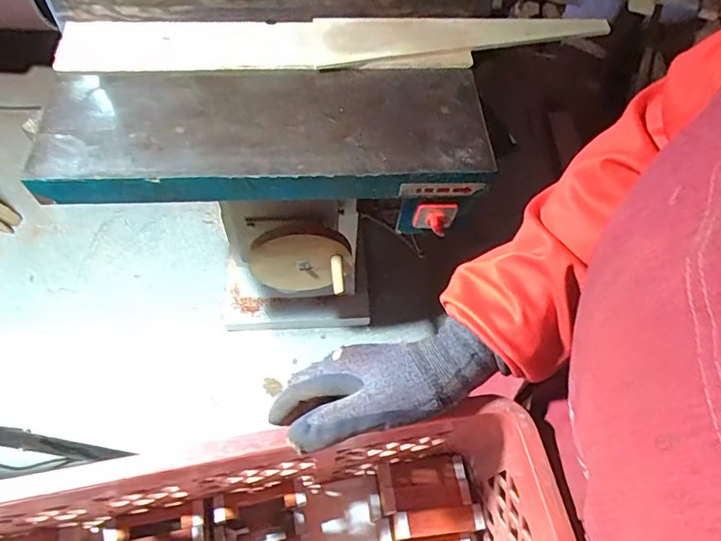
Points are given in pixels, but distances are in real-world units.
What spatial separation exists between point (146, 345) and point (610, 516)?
1396 millimetres

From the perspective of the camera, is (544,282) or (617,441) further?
(544,282)

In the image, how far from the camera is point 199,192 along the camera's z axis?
70.5 centimetres

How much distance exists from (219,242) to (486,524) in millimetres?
1270

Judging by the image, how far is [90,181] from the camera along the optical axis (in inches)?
26.52

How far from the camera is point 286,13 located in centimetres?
82.1

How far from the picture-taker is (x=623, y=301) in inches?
8.81

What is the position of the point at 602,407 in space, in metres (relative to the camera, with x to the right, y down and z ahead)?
(0.104, 0.059, 0.222)

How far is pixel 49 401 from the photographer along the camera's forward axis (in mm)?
1337

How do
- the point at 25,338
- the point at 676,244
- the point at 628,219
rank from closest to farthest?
the point at 676,244, the point at 628,219, the point at 25,338

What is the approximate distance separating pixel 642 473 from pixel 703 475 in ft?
0.091

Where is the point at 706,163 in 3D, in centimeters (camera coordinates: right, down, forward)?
(14.8, -4.6, 22.1)

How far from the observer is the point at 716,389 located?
16.7cm

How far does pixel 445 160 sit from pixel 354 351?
0.414 m

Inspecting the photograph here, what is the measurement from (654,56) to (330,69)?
4.215 ft

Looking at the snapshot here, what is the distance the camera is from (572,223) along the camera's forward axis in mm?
353

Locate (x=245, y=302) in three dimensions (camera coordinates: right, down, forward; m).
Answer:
(-0.310, 0.088, 1.398)

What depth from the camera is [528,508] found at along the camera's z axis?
0.376 m

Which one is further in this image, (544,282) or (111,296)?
(111,296)

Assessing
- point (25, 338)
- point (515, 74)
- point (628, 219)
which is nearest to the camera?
point (628, 219)

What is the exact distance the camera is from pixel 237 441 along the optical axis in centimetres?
34.9

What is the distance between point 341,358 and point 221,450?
0.339ft
